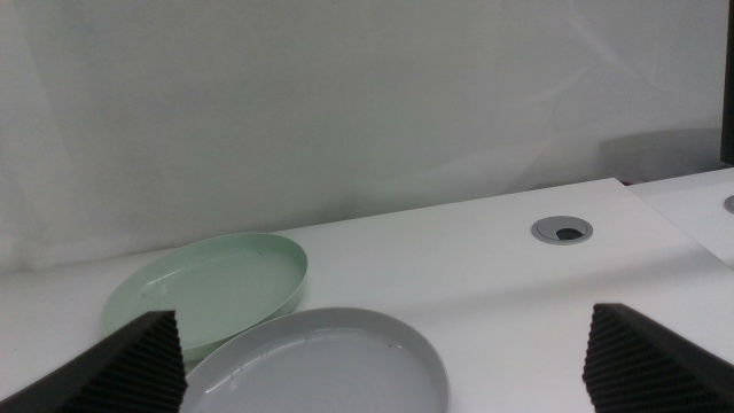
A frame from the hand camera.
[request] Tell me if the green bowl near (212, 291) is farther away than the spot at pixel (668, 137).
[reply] No.
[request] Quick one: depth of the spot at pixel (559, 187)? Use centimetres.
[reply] Roughly 63.0 centimetres from the viewpoint.
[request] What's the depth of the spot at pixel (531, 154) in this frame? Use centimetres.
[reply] About 64.4 centimetres.
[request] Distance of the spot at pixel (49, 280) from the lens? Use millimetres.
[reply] The depth is 571 millimetres.
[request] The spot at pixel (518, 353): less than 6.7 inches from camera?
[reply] No.
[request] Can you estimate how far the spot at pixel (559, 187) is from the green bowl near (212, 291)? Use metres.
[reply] I'd say 0.416 metres.
